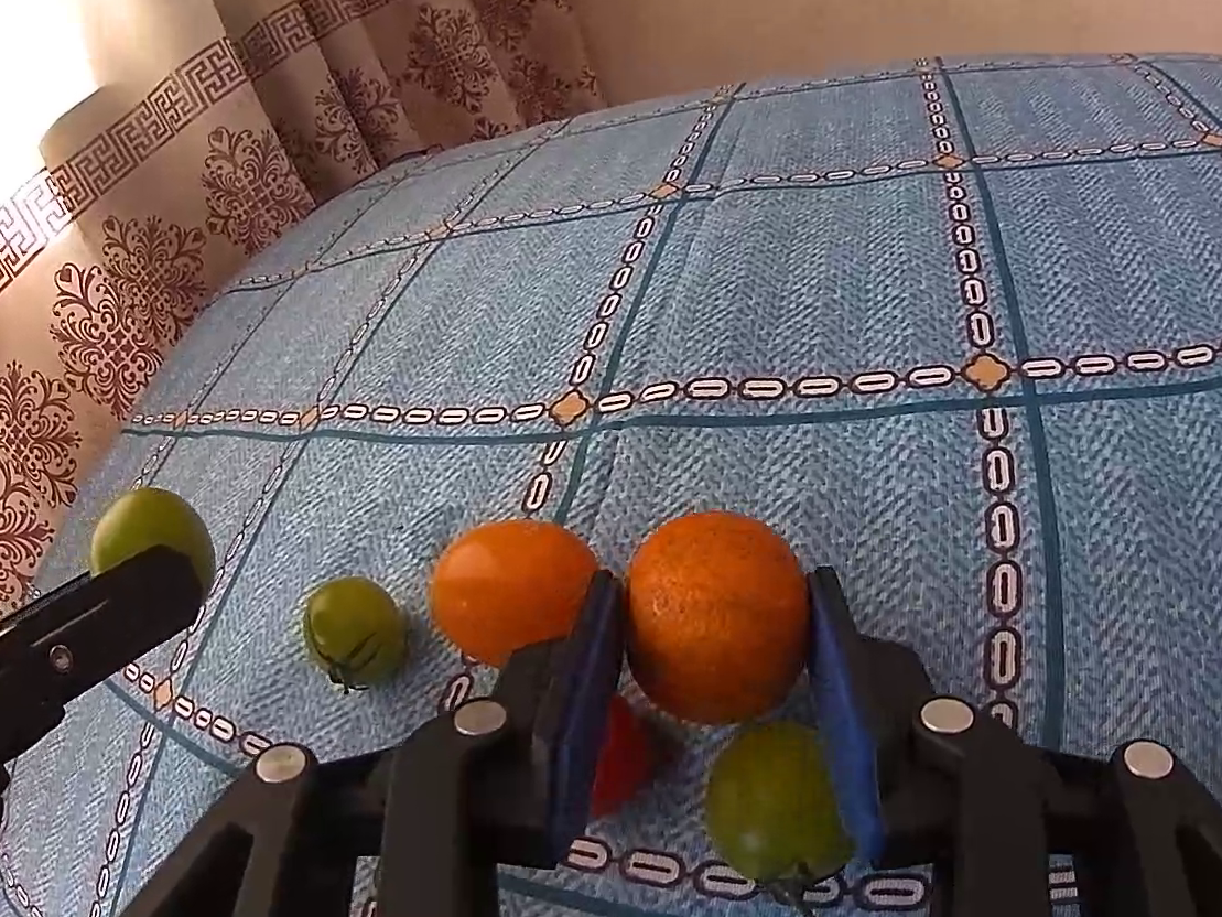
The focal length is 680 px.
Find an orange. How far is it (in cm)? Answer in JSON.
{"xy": [716, 585], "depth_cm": 11.0}
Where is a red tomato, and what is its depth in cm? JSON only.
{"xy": [630, 755], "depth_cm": 12.2}
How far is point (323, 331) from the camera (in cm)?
30.0
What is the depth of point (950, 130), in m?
0.287
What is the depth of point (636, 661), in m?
0.114
